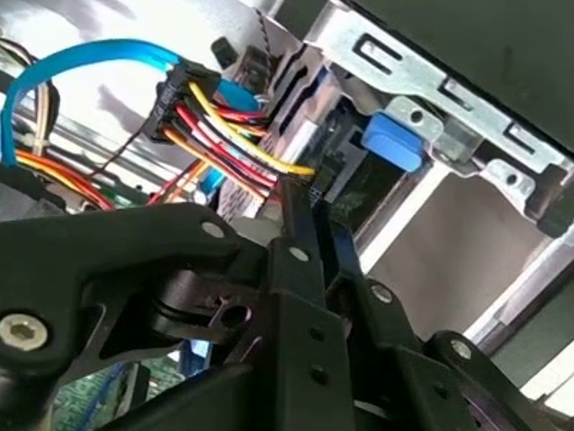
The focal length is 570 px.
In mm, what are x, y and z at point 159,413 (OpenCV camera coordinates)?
(-16, 25, 71)

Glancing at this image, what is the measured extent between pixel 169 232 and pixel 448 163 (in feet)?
0.318

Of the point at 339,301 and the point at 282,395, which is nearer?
the point at 282,395

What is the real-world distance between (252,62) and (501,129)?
147 mm

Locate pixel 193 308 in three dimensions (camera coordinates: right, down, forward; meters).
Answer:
(-0.018, 0.018, 0.107)

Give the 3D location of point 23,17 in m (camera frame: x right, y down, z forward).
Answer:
(-0.134, -0.100, 0.288)

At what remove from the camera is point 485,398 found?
0.351ft

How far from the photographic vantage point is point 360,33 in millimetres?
137

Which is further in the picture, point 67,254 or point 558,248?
point 558,248

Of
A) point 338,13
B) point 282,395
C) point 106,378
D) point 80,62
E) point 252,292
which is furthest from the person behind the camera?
point 106,378

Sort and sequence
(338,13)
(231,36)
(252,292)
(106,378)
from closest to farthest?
(252,292) < (338,13) < (231,36) < (106,378)

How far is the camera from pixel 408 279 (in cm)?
27.5

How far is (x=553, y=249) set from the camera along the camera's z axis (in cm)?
16.9

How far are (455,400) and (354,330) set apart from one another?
0.030 metres

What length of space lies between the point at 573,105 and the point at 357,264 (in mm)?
67

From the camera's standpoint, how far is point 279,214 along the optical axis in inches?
5.79

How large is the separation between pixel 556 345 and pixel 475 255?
0.060m

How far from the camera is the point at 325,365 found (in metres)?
0.085

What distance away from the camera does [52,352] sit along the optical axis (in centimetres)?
6.6

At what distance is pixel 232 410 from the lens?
0.252 feet

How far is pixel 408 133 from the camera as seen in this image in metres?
0.161

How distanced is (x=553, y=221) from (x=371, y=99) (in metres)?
0.062

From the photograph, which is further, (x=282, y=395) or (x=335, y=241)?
(x=335, y=241)
